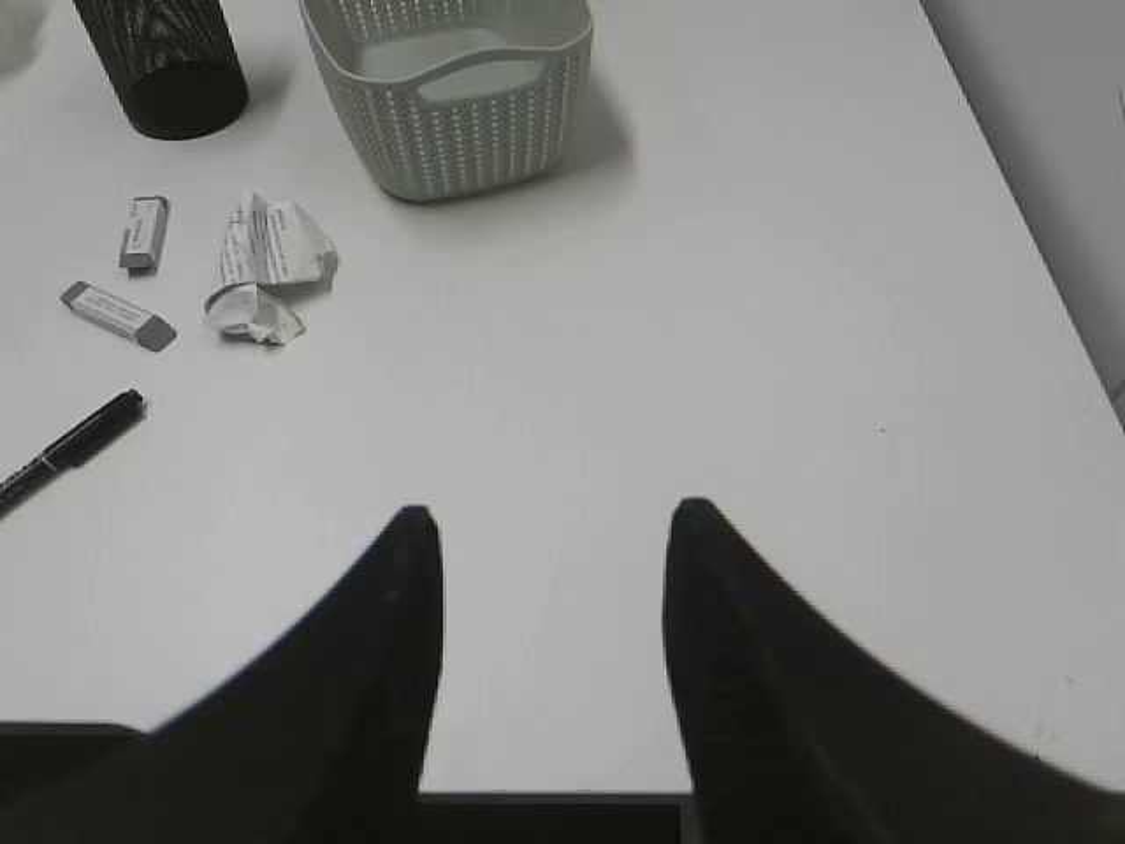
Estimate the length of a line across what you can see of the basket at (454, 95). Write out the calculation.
Physical span ≈ 13.1 cm
Edge pixels: (333, 101), (575, 101)
Span in the image = 575 − 333 = 242 px
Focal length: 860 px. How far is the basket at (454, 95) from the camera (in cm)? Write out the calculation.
Depth = focal length × physical span ÷ span in the image = 860 × 13.1 ÷ 242 = 46.6 cm
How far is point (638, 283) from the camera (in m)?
0.465
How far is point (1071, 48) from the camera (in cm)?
47.0
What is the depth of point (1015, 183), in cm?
52.7
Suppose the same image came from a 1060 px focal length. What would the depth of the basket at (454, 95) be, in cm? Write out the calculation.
Depth = focal length × physical span ÷ span in the image = 1060 × 13.1 ÷ 242 = 57.4 cm
